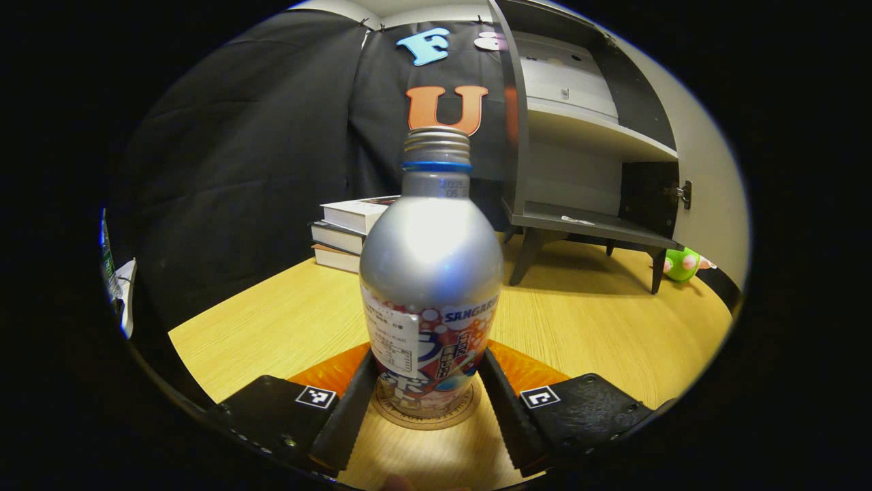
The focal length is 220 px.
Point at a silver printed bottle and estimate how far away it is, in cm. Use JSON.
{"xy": [431, 256], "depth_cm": 7.3}
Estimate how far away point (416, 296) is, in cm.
7.2
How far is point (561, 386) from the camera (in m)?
0.063
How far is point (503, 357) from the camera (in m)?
0.105
